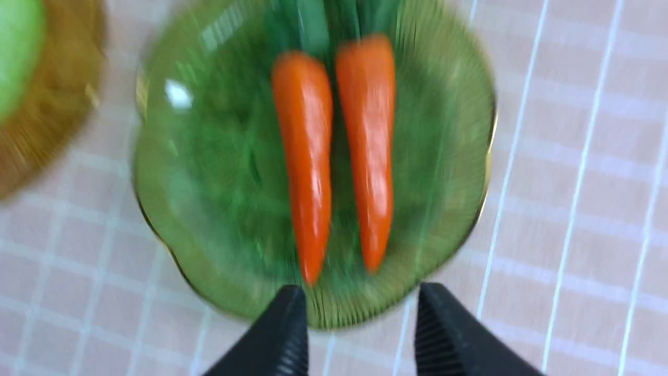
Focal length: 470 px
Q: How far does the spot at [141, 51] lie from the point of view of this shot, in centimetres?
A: Approximately 34.7 centimetres
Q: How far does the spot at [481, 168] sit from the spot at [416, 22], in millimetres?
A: Approximately 107 millimetres
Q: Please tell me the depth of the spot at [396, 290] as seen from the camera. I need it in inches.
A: Approximately 11.3 inches
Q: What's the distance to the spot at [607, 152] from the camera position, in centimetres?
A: Approximately 30.5 centimetres
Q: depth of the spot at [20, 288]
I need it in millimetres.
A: Approximately 355 millimetres
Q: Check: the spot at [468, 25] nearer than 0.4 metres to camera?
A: Yes
